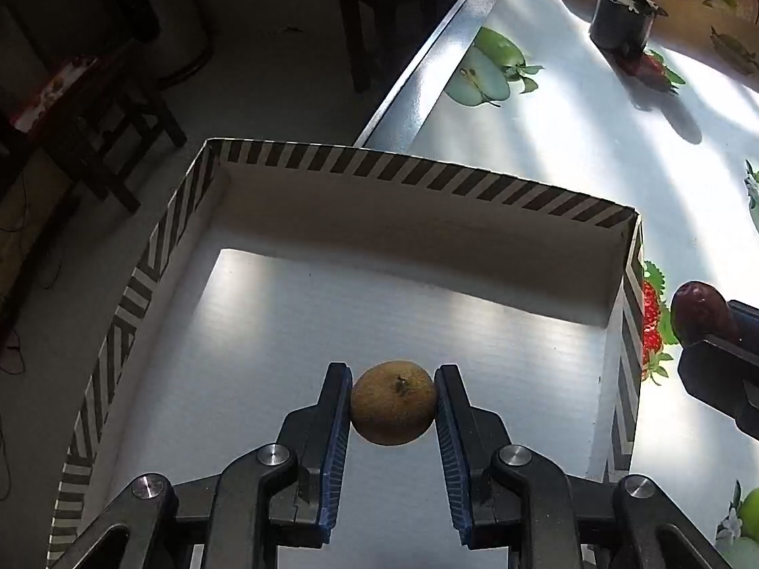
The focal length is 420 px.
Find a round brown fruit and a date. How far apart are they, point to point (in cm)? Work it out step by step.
Round brown fruit: pixel (394, 403), depth ≈ 10.7 cm
Date: pixel (700, 312), depth ≈ 9.7 cm
Gap across the image ≈ 9.2 cm
Depth gap = 10.7 − 9.7 = 1.0 cm
Total distance = √(gap across the image² + depth gap²) = √(9.2² + 1.0²) = 9.3 cm
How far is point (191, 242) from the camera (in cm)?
20.8
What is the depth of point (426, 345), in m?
0.190
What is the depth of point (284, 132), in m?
1.295
